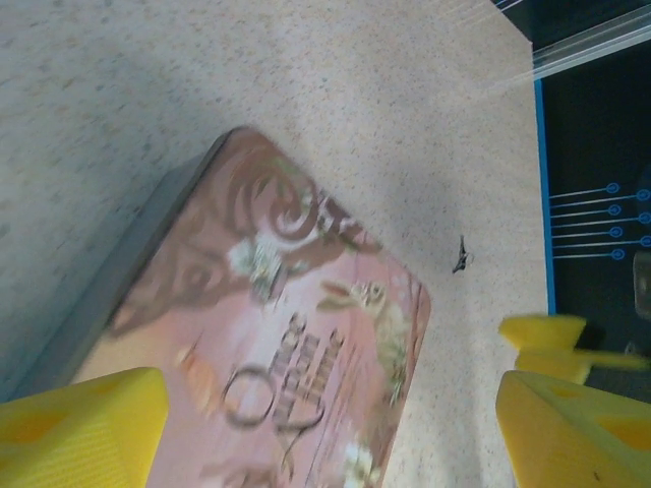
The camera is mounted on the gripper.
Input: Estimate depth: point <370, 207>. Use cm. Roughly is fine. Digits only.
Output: 37
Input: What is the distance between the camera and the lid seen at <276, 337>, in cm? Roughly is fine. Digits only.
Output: 19
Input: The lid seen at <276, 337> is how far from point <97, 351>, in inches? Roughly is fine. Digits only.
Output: 3
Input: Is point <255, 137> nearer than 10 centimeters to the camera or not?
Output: No.
